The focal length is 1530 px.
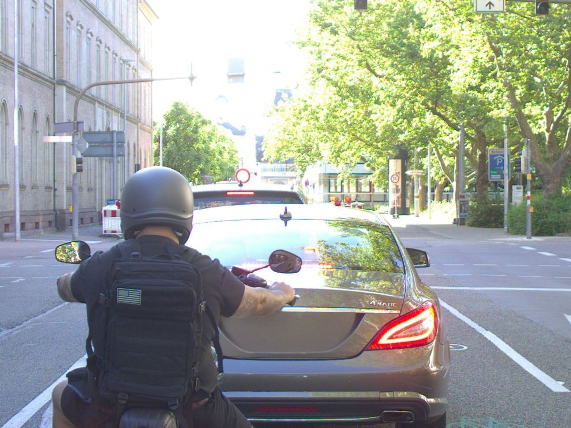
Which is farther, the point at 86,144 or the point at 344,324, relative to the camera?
the point at 86,144

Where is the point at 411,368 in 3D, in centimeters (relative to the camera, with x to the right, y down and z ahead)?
(66, 80, 793)

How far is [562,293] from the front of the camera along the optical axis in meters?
23.9

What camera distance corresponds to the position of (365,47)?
74758 mm

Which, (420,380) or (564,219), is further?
(564,219)

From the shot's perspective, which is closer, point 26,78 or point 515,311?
point 515,311

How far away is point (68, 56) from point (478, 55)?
637 inches

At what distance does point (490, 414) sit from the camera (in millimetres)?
10619

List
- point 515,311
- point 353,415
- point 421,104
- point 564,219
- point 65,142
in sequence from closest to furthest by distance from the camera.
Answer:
point 353,415 → point 515,311 → point 564,219 → point 65,142 → point 421,104

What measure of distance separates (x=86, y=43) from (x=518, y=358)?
5138 cm

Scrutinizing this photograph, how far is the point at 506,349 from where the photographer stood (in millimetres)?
14974

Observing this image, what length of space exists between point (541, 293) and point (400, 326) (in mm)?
16213

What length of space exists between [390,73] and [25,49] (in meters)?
28.9

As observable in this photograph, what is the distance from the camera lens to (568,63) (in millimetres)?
51253

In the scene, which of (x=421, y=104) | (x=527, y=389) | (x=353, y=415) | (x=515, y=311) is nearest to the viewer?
(x=353, y=415)

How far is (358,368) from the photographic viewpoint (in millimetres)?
7949

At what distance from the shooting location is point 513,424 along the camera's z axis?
1016cm

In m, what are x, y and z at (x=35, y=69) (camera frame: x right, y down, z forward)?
(-8.70, -5.00, 53.24)

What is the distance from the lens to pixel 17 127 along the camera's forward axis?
2002 inches

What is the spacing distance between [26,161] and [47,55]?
6.54 meters

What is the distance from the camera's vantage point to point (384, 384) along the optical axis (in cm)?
784

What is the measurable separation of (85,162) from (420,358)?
185 ft

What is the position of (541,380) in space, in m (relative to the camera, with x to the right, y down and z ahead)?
(2.10, 1.36, 12.51)
